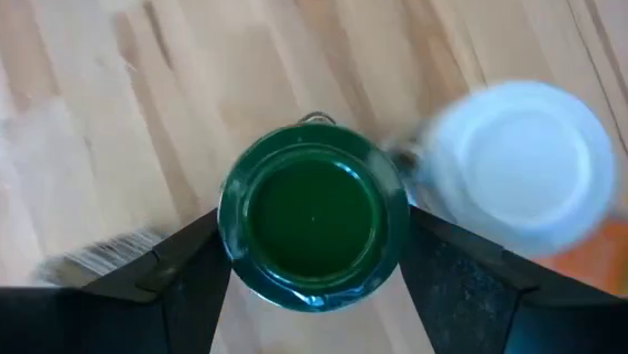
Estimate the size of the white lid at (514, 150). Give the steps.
Physical size ~ 4.7 cm
Edge pixels: (479, 91), (571, 244)
Size in the image = sqrt((571 - 479)**2 + (244 - 91)**2) = 179 px
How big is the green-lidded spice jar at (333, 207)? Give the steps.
Physical size ~ 4.3 cm
Edge pixels: (226, 250), (400, 182)
Size in the image = sqrt((400 - 226)**2 + (250 - 182)**2) = 187 px
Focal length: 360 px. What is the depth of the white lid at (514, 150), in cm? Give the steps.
Distance from the camera = focal length * physical size / size in the image = 360 * 4.7 / 179 = 9.5 cm
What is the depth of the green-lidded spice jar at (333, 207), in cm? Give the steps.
Distance from the camera = focal length * physical size / size in the image = 360 * 4.3 / 187 = 8.3 cm
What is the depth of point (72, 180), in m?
0.21
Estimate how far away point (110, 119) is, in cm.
21.3
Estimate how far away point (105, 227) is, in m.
0.21
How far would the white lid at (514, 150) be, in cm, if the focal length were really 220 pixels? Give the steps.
Distance from the camera = focal length * physical size / size in the image = 220 * 4.7 / 179 = 5.8 cm
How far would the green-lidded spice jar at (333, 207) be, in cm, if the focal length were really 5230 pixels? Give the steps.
Distance from the camera = focal length * physical size / size in the image = 5230 * 4.3 / 187 = 120.3 cm
